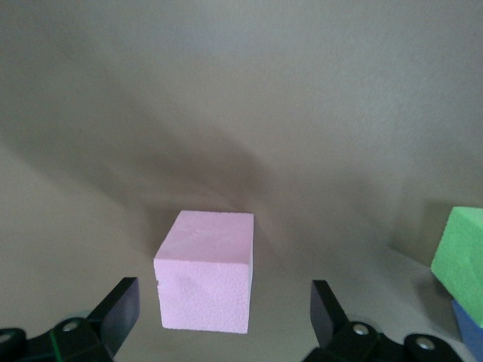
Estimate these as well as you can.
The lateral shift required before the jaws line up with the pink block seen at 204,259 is thirteen millimetres left.
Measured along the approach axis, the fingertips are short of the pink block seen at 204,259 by twelve millimetres.
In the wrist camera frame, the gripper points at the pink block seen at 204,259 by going up.
